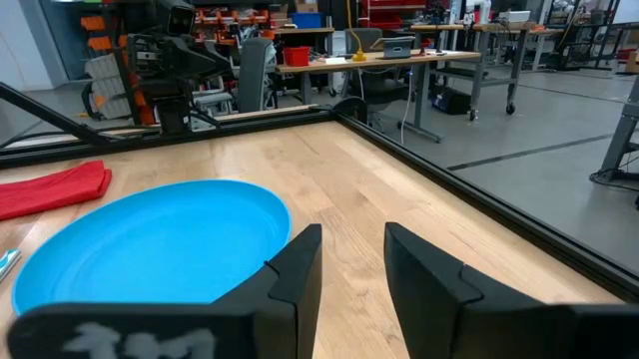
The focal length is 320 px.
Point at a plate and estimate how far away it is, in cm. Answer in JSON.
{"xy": [174, 243], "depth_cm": 35.7}
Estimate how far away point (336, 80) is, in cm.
446.8
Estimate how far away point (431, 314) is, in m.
0.069
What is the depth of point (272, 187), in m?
0.489
